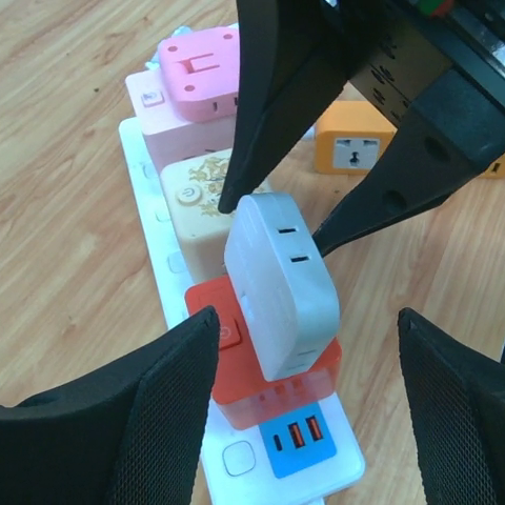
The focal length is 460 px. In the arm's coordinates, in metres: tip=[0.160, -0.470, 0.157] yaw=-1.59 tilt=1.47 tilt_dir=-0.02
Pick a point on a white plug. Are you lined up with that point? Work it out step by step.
White plug: pixel (282, 284)
Where the gripper would land, going straight down: (305, 315)
Offset right in the image ≈ -0.008 m
Offset up in the image ≈ 0.010 m
Image right, in the arm's axes = (cos(yaw), sin(yaw)) = (cos(-1.59), sin(-1.59)) = (-0.019, -1.000)
Image up, in the arm's axes = (-sin(yaw), cos(yaw)) = (1.000, -0.019)
Move = offset right × image right + offset up × image up = -0.008 × (-0.019, -1.000) + 0.010 × (1.000, -0.019) = (0.010, 0.008) m
Goal = tip + move = (0.160, -0.470) + (0.010, 0.008) = (0.170, -0.462) m
Distance to move = √(0.010² + 0.008²) = 0.013 m
Lined up (within 0.02 m)? 0.013 < 0.02, so yes
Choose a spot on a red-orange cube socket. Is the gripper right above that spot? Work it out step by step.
Red-orange cube socket: pixel (255, 400)
Where the gripper would land, going straight down: (305, 315)
Offset right in the image ≈ -0.022 m
Offset up in the image ≈ -0.009 m
Image right, in the arm's axes = (cos(yaw), sin(yaw)) = (cos(-1.59), sin(-1.59)) = (-0.019, -1.000)
Image up, in the arm's axes = (-sin(yaw), cos(yaw)) = (1.000, -0.019)
Move = offset right × image right + offset up × image up = -0.022 × (-0.019, -1.000) + (-0.009) × (1.000, -0.019) = (-0.009, 0.022) m
Goal = tip + move = (0.160, -0.470) + (-0.009, 0.022) = (0.151, -0.448) m
Distance to move = √((-0.009)² + 0.022²) = 0.024 m
Lined up (within 0.02 m)? 0.024 ≥ 0.02, so no
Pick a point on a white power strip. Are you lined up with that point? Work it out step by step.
White power strip: pixel (242, 483)
Where the gripper would land, going straight down: (305, 315)
Offset right in the image ≈ -0.030 m
Offset up in the image ≈ -0.037 m
Image right, in the arm's axes = (cos(yaw), sin(yaw)) = (cos(-1.59), sin(-1.59)) = (-0.019, -1.000)
Image up, in the arm's axes = (-sin(yaw), cos(yaw)) = (1.000, -0.019)
Move = offset right × image right + offset up × image up = -0.030 × (-0.019, -1.000) + (-0.037) × (1.000, -0.019) = (-0.036, 0.031) m
Goal = tip + move = (0.160, -0.470) + (-0.036, 0.031) = (0.124, -0.439) m
Distance to move = √((-0.036)² + 0.031²) = 0.048 m
Lined up (within 0.02 m)? 0.048 ≥ 0.02, so no
